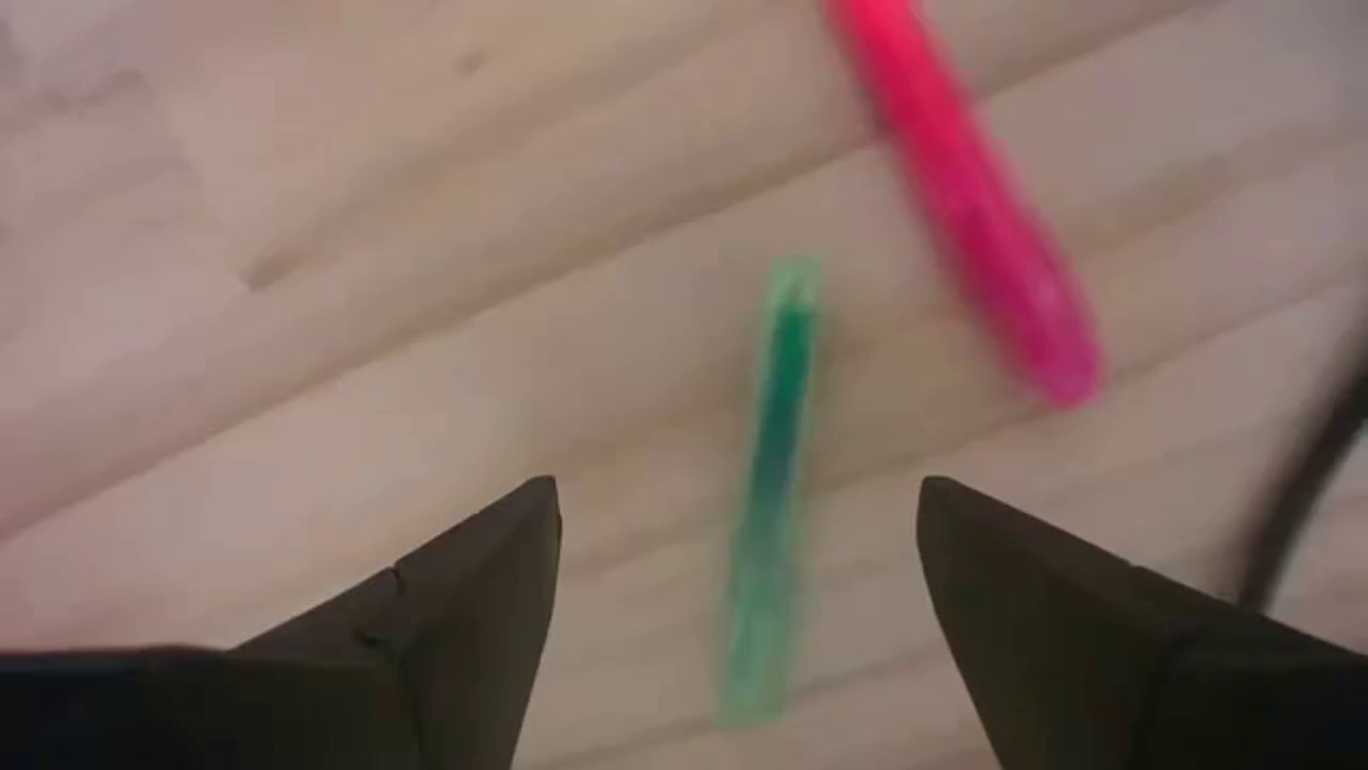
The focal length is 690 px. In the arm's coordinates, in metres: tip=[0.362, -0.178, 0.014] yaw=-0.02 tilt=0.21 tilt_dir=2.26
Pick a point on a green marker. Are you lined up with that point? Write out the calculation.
Green marker: pixel (774, 482)
Spot straight below the gripper: (749, 467)
Gap right in the image ≈ 0.004 m
Gap up in the image ≈ -0.002 m
Image right, in the arm's axes = (cos(yaw), sin(yaw)) = (cos(-0.02), sin(-0.02)) = (1.000, -0.020)
Image up, in the arm's axes = (-sin(yaw), cos(yaw)) = (0.020, 1.000)
Move = gap right × image right + gap up × image up = 0.004 × (1.000, -0.020) + (-0.002) × (0.020, 1.000) = (0.004, -0.002) m
New position = tip + move = (0.362, -0.178) + (0.004, -0.002) = (0.366, -0.180) m
Length of the move = √(0.004² + (-0.002)²) = 0.004 m
Lined up (within 0.02 m)? 0.004 < 0.02, so yes
